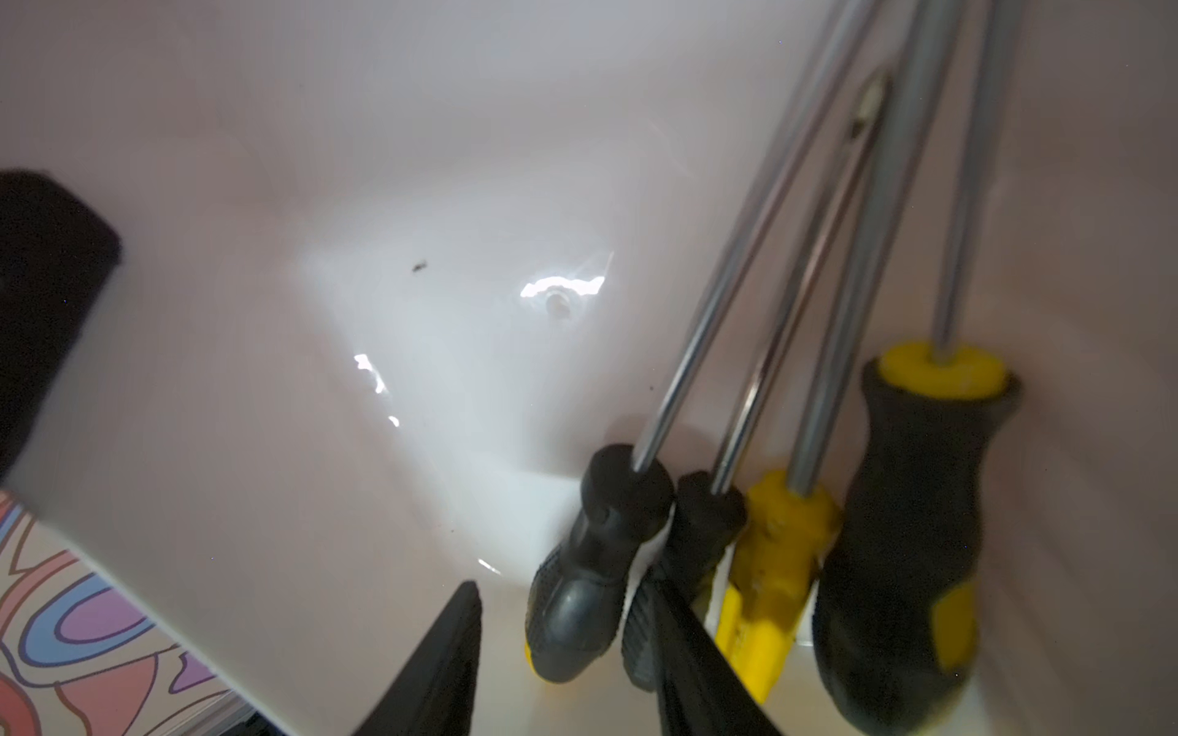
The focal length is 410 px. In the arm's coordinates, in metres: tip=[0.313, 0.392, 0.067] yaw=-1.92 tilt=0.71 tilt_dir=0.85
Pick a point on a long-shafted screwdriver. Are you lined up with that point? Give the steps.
Long-shafted screwdriver: pixel (893, 609)
Spot straight below the gripper: (622, 559)
Offset right in the image ≈ 0.056 m
Offset up in the image ≈ 0.012 m (measured in the arm's xy plane; from this camera angle, the point appears below the landing spot)
Image right, in the arm's axes = (cos(yaw), sin(yaw)) = (cos(-1.92), sin(-1.92)) = (-0.342, -0.940)
Image up, in the arm's axes = (-sin(yaw), cos(yaw)) = (0.940, -0.342)
Move = offset right × image right + offset up × image up = 0.056 × (-0.342, -0.940) + 0.012 × (0.940, -0.342) = (-0.008, -0.057) m
New position = tip + move = (0.313, 0.392) + (-0.008, -0.057) = (0.305, 0.335) m
Distance to move = √((-0.008)² + (-0.057)²) = 0.058 m
Lined up (within 0.02 m)? 0.058 ≥ 0.02, so no
